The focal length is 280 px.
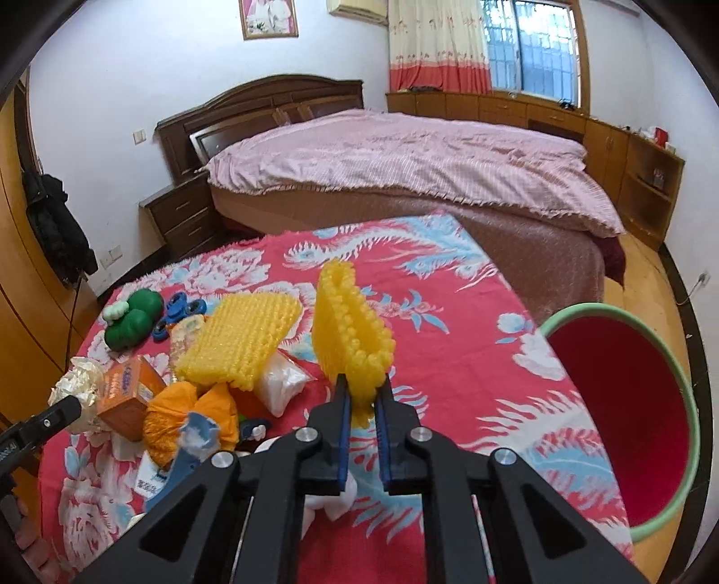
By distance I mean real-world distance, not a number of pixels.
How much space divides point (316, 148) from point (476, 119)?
2.094 metres

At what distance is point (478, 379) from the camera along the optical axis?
0.169 m

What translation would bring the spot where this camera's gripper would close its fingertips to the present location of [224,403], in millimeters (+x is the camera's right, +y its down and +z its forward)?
(-77, 15, 7)

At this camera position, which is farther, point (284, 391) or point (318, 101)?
point (318, 101)

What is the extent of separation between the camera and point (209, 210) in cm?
145.2

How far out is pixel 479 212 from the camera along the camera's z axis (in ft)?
1.922

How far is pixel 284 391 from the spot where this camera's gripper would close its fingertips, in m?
0.059

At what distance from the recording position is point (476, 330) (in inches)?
7.86

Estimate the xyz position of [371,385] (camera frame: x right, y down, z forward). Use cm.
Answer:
(0.4, 2.7, 10.0)

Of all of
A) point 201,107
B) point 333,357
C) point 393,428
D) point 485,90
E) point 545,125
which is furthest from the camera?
point 485,90

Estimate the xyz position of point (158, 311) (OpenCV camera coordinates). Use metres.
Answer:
(-0.236, 0.000, 0.259)

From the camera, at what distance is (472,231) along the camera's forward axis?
0.607 meters

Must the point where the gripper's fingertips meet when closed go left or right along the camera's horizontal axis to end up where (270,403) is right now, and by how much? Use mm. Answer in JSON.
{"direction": "left", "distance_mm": 55}

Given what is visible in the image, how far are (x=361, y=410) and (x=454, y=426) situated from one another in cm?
7.4

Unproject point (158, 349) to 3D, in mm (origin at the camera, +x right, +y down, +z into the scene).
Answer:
(-208, 38, 227)

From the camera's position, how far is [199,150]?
53.95 inches

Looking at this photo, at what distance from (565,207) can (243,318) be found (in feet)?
2.127

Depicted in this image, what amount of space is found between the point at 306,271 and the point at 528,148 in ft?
4.017

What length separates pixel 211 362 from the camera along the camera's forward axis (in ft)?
0.490

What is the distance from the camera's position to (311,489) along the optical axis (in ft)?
0.215

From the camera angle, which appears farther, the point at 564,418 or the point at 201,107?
the point at 201,107

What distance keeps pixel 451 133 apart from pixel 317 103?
143.9 cm

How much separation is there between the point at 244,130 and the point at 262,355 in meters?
2.133

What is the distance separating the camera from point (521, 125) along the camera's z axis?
1.894m

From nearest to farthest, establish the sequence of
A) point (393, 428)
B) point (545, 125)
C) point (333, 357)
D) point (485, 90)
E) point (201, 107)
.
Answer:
1. point (393, 428)
2. point (333, 357)
3. point (201, 107)
4. point (545, 125)
5. point (485, 90)

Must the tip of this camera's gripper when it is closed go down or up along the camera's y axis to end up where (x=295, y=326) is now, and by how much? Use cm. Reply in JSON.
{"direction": "up", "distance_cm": 2.5}
